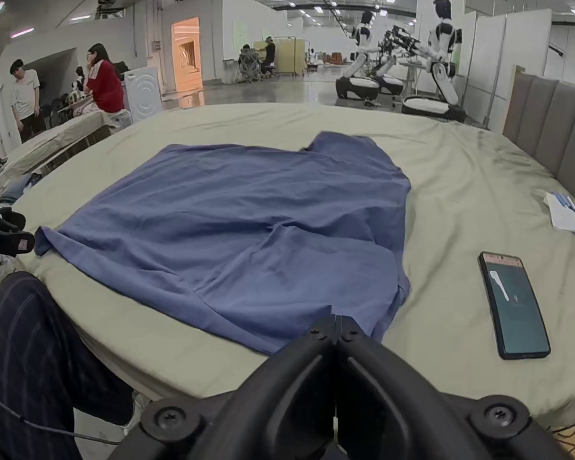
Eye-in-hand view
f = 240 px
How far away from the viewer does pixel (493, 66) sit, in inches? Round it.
Around 73in.

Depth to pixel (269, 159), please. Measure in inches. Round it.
Pixel (269, 159) sits about 21in away.

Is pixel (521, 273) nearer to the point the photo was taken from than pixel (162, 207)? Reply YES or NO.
YES

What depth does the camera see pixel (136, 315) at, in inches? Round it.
Pixel (136, 315) sits about 10in away.

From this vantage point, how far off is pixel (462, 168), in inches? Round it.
Around 19in.

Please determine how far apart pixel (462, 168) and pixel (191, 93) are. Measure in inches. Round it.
~271in

